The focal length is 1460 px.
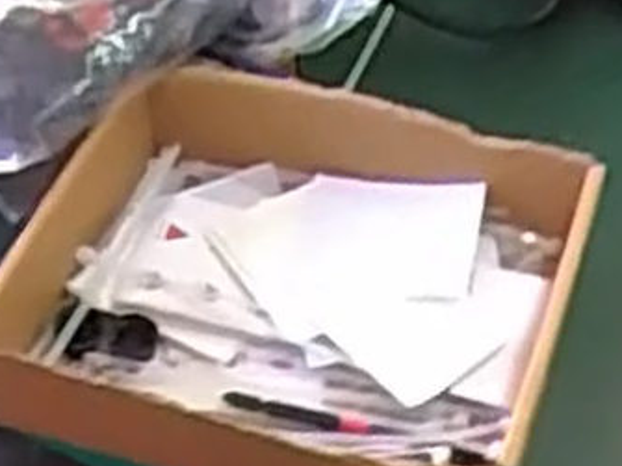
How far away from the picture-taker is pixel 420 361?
590mm

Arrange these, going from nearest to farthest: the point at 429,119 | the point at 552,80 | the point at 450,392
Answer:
1. the point at 450,392
2. the point at 429,119
3. the point at 552,80

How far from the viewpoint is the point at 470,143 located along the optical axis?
63.8cm

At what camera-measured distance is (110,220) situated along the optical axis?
0.653 metres

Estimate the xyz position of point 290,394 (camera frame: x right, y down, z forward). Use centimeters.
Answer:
(-0.8, 6.6, 59.2)

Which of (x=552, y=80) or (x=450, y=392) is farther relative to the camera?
(x=552, y=80)

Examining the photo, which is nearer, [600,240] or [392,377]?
[392,377]

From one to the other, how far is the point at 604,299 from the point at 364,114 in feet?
0.463

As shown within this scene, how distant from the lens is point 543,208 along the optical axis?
650 mm

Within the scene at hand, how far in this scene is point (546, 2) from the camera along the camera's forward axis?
2.576 feet

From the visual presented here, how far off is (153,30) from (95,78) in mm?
37

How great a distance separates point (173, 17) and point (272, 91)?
0.056m

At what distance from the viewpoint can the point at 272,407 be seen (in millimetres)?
586

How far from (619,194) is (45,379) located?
11.96 inches

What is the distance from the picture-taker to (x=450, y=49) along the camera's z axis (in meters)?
0.769

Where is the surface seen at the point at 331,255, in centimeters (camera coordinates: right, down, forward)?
(0.9, 1.0, 63.5)

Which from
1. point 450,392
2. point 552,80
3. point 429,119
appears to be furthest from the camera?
point 552,80

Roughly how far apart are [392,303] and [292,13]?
0.525 feet

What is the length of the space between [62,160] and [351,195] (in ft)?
0.431

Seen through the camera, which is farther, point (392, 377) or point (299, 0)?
point (299, 0)

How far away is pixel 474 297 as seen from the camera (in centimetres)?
60.7

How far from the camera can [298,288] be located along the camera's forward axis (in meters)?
0.616

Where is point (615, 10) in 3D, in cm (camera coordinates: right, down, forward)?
(16.4, -12.0, 79.5)
